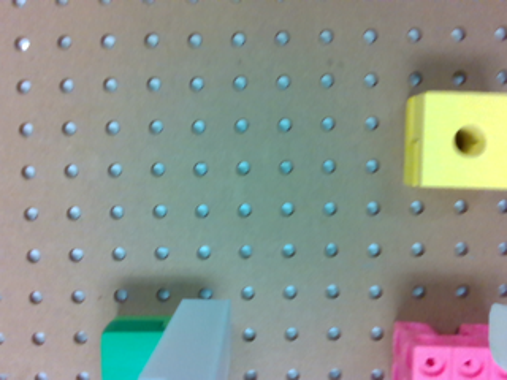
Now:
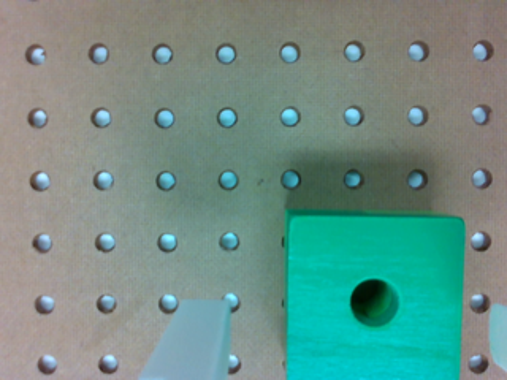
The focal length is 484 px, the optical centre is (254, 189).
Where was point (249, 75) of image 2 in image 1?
[89, 228]
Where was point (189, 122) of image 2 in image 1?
[49, 260]
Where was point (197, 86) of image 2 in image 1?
[54, 235]
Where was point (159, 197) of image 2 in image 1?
[30, 310]
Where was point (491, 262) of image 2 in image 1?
[255, 350]
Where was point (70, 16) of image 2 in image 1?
out of view
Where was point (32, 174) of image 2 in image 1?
out of view
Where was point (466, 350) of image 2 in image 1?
out of view
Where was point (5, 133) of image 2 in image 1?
out of view
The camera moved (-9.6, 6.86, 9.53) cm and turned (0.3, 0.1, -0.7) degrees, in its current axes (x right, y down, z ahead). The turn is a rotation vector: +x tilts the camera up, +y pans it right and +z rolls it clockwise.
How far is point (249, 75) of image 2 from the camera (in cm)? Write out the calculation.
Same point in image 1: (89, 228)
Lens distortion: small
Without the rotation = (89, 228) rotated by (-0.3, -0.1, 0.7) degrees = (88, 229)
Parallax in x = 88 - 249 = -161 px
Pixels from centre = 88 - 254 = -166 px
Depth = (focal length · move right - pixels from centre · move ahead) / parallax = (484 · (-9.6) - (-166) · 9.53) / (-161) = (-4646.4 - (-1581.98)) / (-161) = -3064.42 / (-161) = 19.0 cm
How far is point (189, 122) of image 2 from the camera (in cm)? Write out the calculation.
Same point in image 1: (49, 260)
Lens distortion: small
Without the rotation = (49, 260) rotated by (-0.3, -0.1, 0.7) degrees = (47, 260)
Parallax in x = 47 - 189 = -142 px
Pixels from centre = 47 - 254 = -207 px
Depth = (focal length · move right - pixels from centre · move ahead) / parallax = (484 · (-9.6) - (-207) · 9.53) / (-142) = (-4646.4 - (-1972.71)) / (-142) = -2673.69 / (-142) = 18.8 cm
